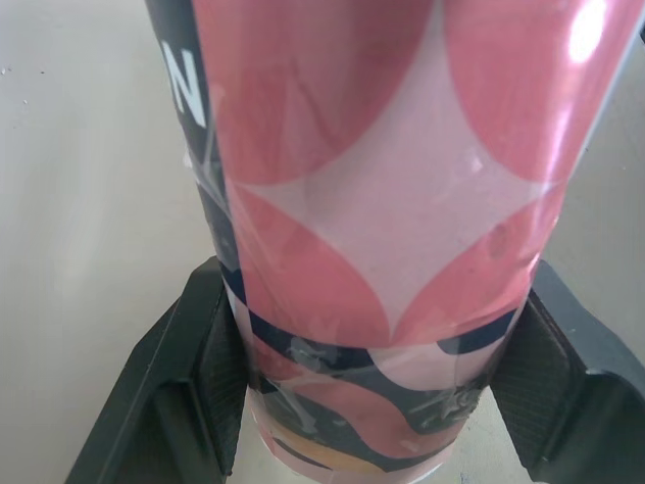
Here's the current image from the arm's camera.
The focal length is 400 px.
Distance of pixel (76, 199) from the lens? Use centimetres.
~12.6 cm.
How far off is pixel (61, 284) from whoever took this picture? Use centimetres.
~11.5 cm.
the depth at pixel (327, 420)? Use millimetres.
~66 mm.
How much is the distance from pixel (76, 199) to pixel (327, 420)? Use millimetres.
~107 mm.
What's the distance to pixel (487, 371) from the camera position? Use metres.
~0.067 m.
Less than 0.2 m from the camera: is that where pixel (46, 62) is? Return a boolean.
True
